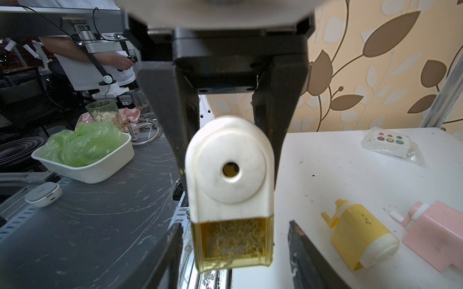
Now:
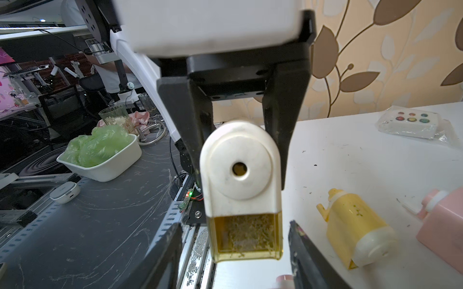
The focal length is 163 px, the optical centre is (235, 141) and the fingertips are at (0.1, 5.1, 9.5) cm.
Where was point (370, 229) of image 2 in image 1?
[378, 235]
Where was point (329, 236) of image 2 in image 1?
[334, 240]
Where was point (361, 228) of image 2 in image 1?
[370, 234]
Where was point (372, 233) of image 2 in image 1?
[380, 239]
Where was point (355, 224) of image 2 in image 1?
[364, 231]
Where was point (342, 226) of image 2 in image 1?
[351, 232]
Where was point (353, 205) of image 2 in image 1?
[361, 214]
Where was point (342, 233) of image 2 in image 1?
[350, 238]
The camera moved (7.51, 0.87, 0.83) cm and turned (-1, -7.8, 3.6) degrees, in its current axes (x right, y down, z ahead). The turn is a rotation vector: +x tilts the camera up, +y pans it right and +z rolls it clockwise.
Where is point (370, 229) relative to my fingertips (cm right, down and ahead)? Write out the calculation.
Same point in image 1: (378, 235)
Lens distortion: small
Without the rotation = (378, 235) rotated by (1, 7.8, -3.6) degrees = (428, 234)
Parallax in x = 428 - 370 = 58 px
Pixels from centre = 428 - 235 = 193 px
Depth = (focal length × move right - pixels from centre × move ahead) / parallax = (163 × 7.51 - 193 × 0.83) / 58 = (1224.13 - 160.19) / 58 = 1063.94 / 58 = 18.3 cm
Right of the camera ≈ 15.2 cm
Down from the camera ≈ 9.3 cm
Offset = (right, down, depth) - fingertips = (15.2, 9.3, 18.3) - (0.1, 5.1, 9.5) = (15.1, 4.2, 8.8) cm
If I closed now, would that point be between the fingertips? no
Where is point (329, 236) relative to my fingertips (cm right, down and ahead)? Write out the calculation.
Same point in image 1: (334, 240)
Lens distortion: small
Without the rotation = (334, 240) rotated by (1, 7.8, -3.6) degrees = (373, 238)
Parallax in x = 373 - 329 = 44 px
Pixels from centre = 373 - 235 = 138 px
Depth = (focal length × move right - pixels from centre × move ahead) / parallax = (163 × 7.51 - 138 × 0.83) / 44 = (1224.13 - 114.54) / 44 = 1109.59 / 44 = 25.2 cm
Right of the camera ≈ 14.6 cm
Down from the camera ≈ 13.7 cm
Offset = (right, down, depth) - fingertips = (14.6, 13.7, 25.2) - (0.1, 5.1, 9.5) = (14.5, 8.6, 15.7) cm
If I closed now, would that point be between the fingertips? no
